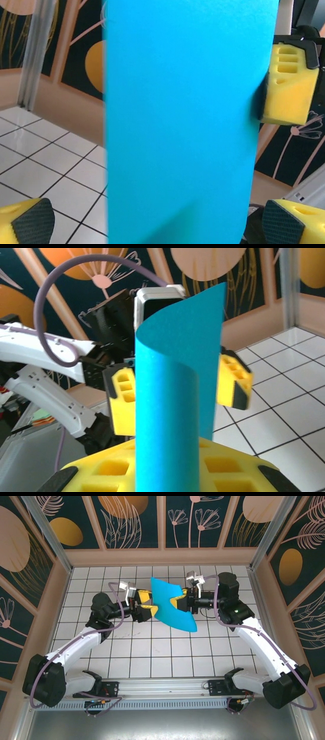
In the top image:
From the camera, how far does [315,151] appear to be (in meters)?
0.705

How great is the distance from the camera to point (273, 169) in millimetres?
746

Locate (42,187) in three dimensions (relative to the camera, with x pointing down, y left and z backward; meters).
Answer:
(0.140, 0.256, -0.486)

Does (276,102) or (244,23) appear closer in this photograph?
(244,23)

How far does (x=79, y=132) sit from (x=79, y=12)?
1.269 feet

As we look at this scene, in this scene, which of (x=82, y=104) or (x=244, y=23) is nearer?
(x=244, y=23)

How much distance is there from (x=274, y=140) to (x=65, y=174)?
1.979 ft

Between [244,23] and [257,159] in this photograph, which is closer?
[244,23]

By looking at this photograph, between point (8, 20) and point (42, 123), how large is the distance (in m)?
0.301

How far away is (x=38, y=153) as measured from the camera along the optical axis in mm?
580

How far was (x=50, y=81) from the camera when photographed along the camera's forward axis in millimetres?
795

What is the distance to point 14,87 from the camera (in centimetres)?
75.5

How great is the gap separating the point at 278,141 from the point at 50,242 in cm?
65.5

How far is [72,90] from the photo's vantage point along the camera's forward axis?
0.791 m

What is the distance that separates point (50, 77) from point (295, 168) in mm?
853

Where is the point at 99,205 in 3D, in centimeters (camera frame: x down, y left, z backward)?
(18.5, 14.0, -50.7)

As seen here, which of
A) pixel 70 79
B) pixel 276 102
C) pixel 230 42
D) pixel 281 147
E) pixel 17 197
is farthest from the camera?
pixel 70 79

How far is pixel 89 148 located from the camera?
692 millimetres

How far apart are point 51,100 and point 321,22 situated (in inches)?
33.57

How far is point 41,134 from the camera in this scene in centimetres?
65.5

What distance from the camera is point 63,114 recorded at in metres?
0.814

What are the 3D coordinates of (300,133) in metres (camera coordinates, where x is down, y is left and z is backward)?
(0.035, -0.406, -0.700)

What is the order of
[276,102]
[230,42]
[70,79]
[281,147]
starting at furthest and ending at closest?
[70,79] → [281,147] → [276,102] → [230,42]
